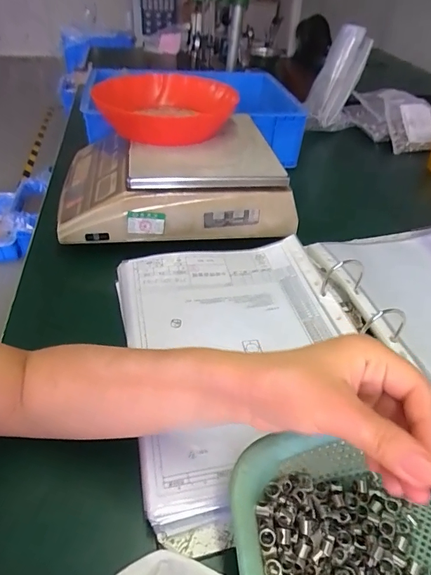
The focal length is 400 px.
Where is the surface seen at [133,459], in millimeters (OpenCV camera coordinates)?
(-72, 152, 354)

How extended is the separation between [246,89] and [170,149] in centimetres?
39.2

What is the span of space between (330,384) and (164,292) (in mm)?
280

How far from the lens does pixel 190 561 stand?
274 millimetres

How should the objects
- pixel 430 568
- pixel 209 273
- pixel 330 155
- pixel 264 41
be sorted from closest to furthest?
pixel 430 568
pixel 209 273
pixel 330 155
pixel 264 41

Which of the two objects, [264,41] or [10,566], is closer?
[10,566]

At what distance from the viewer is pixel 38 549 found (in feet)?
0.952

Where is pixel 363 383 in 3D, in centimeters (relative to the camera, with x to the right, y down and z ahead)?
(8.3, 5.4, 22.5)

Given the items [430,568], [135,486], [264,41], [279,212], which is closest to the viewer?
[430,568]

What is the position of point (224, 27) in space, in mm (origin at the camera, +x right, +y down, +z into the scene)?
(31, -849, 1308)

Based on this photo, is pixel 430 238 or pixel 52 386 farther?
pixel 430 238

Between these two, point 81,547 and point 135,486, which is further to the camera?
point 135,486

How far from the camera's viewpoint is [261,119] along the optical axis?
70.3cm

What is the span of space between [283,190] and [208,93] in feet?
0.666

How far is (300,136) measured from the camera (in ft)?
2.347

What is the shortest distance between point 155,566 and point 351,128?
0.924 m

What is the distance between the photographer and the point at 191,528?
0.963ft

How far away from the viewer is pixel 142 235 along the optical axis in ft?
1.686

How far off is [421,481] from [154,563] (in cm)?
19.0

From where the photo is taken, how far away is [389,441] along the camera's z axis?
0.196 meters

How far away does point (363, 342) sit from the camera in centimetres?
23.0

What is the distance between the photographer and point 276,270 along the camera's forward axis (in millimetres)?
501

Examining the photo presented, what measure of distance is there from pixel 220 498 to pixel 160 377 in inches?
4.52
